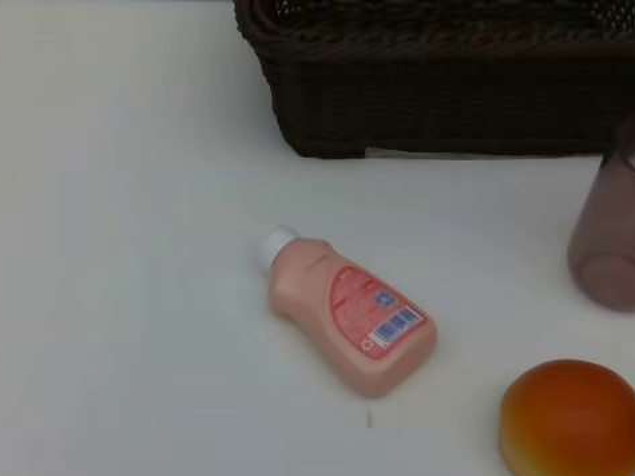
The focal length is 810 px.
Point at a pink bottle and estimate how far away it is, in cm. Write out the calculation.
Pixel: (374, 334)
Edges: (310, 336), (371, 274)
Span in the image = √((371 - 310)² + (336 - 274)²) = 87 px
Physical span ≈ 4.7 cm
Distance = focal length · physical span / span in the image = 810 · 4.7 / 87 = 43.8 cm
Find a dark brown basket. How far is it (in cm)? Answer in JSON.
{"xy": [473, 76], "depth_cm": 46.6}
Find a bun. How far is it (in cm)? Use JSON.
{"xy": [574, 420], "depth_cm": 36.4}
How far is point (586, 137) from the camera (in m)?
0.51
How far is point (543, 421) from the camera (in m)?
0.37
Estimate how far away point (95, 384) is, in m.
0.43
